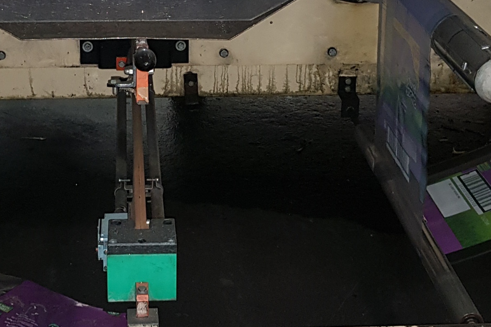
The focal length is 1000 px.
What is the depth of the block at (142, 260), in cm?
133.7
